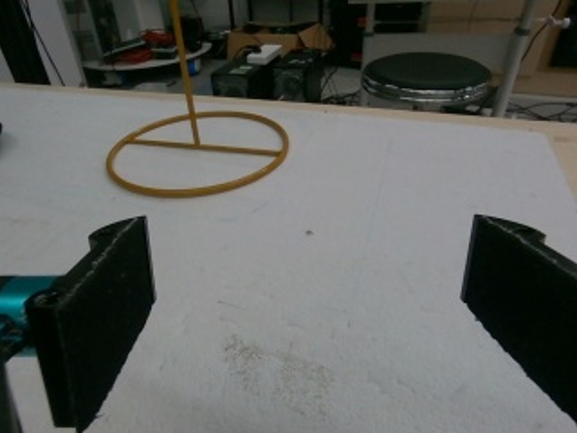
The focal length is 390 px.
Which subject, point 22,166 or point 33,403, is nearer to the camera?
point 33,403

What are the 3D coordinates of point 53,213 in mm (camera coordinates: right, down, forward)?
(-163, -2, 261)

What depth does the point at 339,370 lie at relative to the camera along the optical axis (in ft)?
0.54

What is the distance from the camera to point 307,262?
0.22 meters

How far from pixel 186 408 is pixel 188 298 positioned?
58 millimetres

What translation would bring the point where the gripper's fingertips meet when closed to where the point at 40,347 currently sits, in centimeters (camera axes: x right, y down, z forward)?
(-4.3, 1.3, -5.1)

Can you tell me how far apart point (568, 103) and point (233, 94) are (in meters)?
1.72

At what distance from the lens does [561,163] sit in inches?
11.93

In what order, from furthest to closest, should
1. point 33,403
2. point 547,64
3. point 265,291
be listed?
point 547,64 → point 265,291 → point 33,403

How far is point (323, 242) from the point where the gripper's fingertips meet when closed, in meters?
0.12

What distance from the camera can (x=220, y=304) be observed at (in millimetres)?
193

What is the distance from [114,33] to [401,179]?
2.87 meters

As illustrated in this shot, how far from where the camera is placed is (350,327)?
0.18 metres

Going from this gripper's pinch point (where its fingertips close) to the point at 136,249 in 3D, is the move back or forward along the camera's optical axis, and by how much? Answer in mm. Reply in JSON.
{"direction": "back", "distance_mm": 20}

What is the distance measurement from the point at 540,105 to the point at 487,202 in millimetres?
2207

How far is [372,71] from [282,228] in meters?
0.91

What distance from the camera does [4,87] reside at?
534 mm

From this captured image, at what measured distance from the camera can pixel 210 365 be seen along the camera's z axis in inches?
6.51

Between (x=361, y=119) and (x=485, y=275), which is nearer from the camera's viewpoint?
(x=485, y=275)

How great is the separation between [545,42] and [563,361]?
2.50 m

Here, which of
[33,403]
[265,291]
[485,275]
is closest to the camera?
[485,275]

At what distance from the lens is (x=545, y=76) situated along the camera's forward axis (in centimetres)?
212.5

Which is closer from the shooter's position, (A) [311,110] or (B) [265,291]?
(B) [265,291]

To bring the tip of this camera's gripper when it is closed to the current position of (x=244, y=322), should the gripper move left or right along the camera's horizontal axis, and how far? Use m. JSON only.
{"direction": "left", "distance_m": 0.023}

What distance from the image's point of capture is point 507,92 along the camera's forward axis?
1626 mm

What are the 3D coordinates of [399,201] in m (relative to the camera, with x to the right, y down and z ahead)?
(0.073, -0.010, 0.264)

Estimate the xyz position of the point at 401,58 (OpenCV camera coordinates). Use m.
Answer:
(0.320, -0.451, 1.136)
